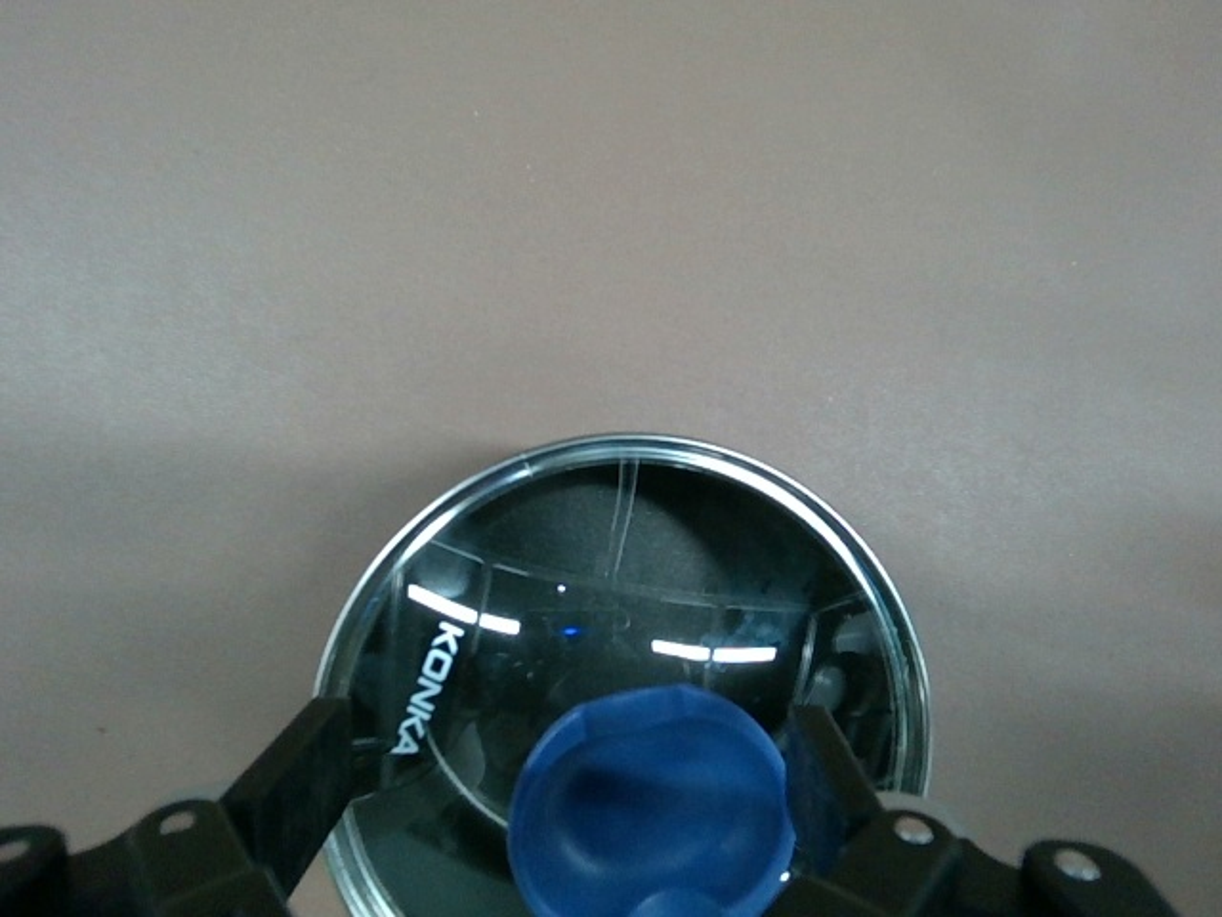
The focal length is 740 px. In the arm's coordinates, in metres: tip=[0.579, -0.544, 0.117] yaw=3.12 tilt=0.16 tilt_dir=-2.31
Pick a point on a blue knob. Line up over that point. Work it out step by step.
Blue knob: at (659, 801)
Spot straight below the gripper: (570, 746)
Gap right in the picture ≈ 0.018 m
Gap up in the picture ≈ -0.010 m
Picture right, in the arm's axes = (cos(yaw), sin(yaw)) = (cos(3.12), sin(3.12)) = (-1.000, 0.022)
Picture up, in the arm's axes = (-sin(yaw), cos(yaw)) = (-0.022, -1.000)
Move = gap right × picture right + gap up × picture up = 0.018 × (-1.000, 0.022) + (-0.010) × (-0.022, -1.000) = (-0.018, 0.010) m
New position = tip + move = (0.579, -0.544) + (-0.018, 0.010) = (0.561, -0.534) m
Distance to move = √((-0.018)² + 0.010²) = 0.021 m
Already lined up (within 0.02 m)? 0.021 ≥ 0.02, so no
